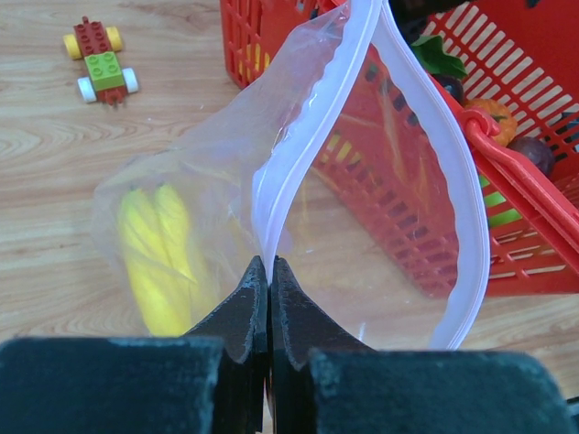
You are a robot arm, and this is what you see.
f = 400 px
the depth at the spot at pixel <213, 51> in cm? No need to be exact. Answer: 51 centimetres.
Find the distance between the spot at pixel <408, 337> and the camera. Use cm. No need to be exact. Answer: 44 centimetres.
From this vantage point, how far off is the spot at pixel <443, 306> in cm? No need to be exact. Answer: 46 centimetres.
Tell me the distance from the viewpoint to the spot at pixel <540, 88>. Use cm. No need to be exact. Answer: 49 centimetres.
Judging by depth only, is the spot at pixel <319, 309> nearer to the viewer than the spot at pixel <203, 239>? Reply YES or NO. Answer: YES.
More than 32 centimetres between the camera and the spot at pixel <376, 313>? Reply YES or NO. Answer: YES.
